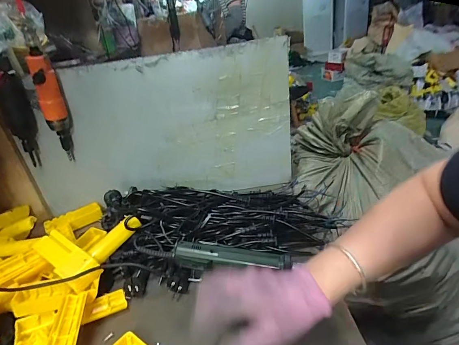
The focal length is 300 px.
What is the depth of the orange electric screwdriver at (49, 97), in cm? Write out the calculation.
Opposite edges: (33, 47), (72, 160)
Real span across the line of sight ≈ 23.1 cm
Apparent span = sqrt((72 - 33)^2 + (160 - 47)^2) = 120 px
Depth = focal length * real span / apparent span = 300 * 23.1 / 120 = 57.8 cm
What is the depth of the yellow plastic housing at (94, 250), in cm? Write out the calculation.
Opposite edges: (35, 288), (133, 216)
Real span across the line of sight ≈ 20.6 cm
Apparent span = sqrt((133 - 35)^2 + (288 - 216)^2) = 122 px
Depth = focal length * real span / apparent span = 300 * 20.6 / 122 = 50.7 cm
